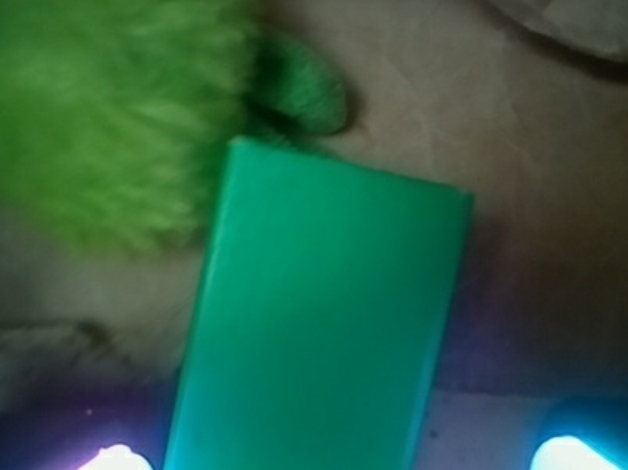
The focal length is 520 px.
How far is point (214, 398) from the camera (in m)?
0.063
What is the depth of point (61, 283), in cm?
8.2
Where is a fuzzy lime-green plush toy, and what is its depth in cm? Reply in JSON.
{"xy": [97, 55], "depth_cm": 5.6}
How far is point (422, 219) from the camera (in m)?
0.061
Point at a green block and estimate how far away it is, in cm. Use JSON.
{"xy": [335, 256], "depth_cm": 6.2}
